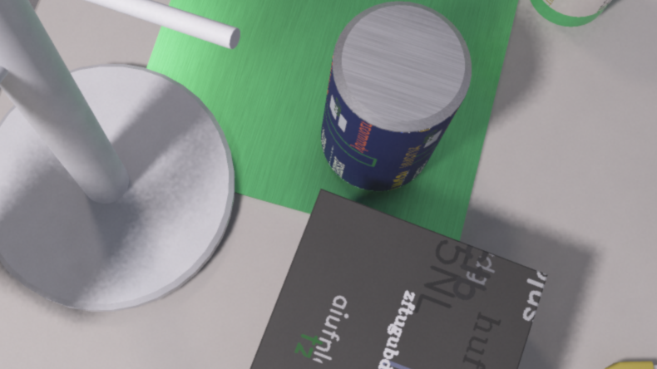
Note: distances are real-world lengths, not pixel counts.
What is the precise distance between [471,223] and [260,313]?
0.437 feet

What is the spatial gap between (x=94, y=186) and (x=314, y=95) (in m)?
0.15

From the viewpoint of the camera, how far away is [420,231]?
45.1 cm

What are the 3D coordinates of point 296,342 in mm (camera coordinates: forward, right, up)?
(434, -15, -73)

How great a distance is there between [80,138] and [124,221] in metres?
0.11

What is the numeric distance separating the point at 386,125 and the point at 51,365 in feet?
0.77

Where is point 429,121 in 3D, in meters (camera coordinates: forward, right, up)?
(0.436, 0.047, 0.029)

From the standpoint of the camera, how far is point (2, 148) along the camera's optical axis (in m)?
0.53

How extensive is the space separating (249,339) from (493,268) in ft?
0.50

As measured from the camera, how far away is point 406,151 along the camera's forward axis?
46.9 cm

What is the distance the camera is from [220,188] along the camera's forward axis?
1.743ft

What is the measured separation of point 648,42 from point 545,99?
0.08 metres

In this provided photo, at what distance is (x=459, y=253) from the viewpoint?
1.473ft

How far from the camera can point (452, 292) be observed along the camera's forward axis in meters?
0.44

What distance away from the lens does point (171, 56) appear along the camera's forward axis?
564 mm

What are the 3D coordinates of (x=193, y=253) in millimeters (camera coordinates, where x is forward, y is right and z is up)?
(521, -75, -38)

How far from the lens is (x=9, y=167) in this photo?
0.53 meters

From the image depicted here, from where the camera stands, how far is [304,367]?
0.43 meters
